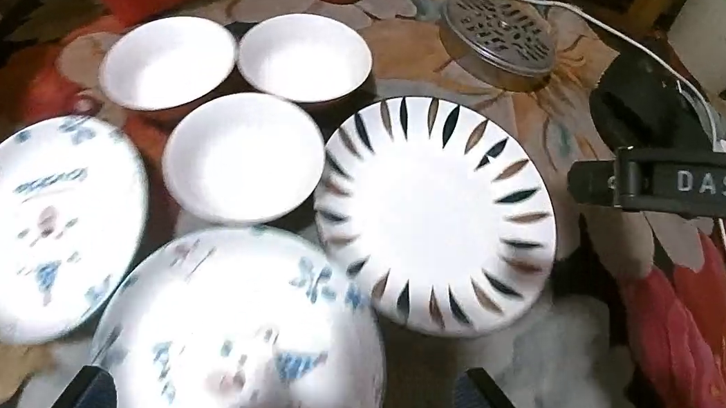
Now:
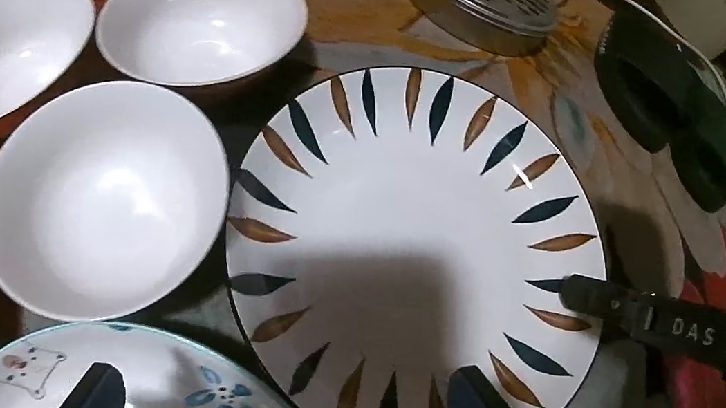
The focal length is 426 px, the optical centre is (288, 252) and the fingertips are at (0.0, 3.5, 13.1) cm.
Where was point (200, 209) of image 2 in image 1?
[308, 170]
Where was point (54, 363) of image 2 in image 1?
[205, 256]
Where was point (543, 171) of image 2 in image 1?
[516, 171]
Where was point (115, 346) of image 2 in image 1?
[250, 243]
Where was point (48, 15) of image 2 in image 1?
[197, 42]
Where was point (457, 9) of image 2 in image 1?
[476, 57]
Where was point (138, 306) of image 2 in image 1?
[268, 219]
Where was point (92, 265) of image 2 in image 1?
[239, 196]
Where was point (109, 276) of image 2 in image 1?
[250, 203]
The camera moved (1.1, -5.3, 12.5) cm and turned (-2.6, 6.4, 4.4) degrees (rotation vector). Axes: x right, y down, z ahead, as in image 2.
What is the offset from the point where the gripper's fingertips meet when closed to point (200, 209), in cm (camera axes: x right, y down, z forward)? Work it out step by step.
Match in image 1: (308, 170)
Lens distortion: small
Corrected for the turn = (308, 170) rotated by (2.6, -6.4, -4.4) degrees = (253, 150)
Shift in y = 150 - 209 = -59 px
Pixels from centre = 150 - 252 = -102 px
Depth = (focal length × move down - pixels from centre × move ahead) / shift = (426 × (-5.3) - (-102) × 12.5) / (-59) = (-2257.8 - (-1275)) / (-59) = -982.8 / (-59) = 16.7 cm
Right of the camera = (x - centre x) × depth / focal length = (200 - 288) × 16.7 / 426 = -3.4 cm
Down from the camera = (y - centre y) × depth / focal length = (209 - 252) × 16.7 / 426 = -1.7 cm
From the fingertips = (right, down, depth) - fingertips = (-3.4, -1.7, 16.7) - (0.0, 3.5, 13.1) = (-3.4, -5.2, 3.6) cm
Is that point where the fingertips would close? no
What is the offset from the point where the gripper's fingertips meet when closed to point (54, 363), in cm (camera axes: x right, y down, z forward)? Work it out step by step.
Match in image 1: (205, 256)
Lens distortion: too large to triangulate
Depth ≈ 15.9 cm
Right of the camera ≈ -10.1 cm
Down from the camera ≈ 4.7 cm
From the fingertips = (right, down, depth) - fingertips = (-10.1, 4.7, 15.9) - (0.0, 3.5, 13.1) = (-10.1, 1.2, 2.8) cm
Is that point where the fingertips would close? no
